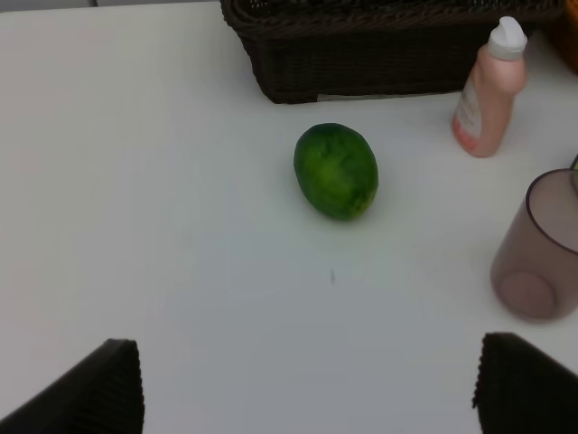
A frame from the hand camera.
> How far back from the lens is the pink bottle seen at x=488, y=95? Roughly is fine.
17 inches.
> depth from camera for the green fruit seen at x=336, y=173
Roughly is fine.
17 inches.
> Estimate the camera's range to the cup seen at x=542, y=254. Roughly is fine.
13 inches.
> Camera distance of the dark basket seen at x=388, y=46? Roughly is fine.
19 inches.
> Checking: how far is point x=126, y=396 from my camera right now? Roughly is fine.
4 inches.
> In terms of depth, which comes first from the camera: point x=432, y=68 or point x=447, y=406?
Point x=447, y=406.
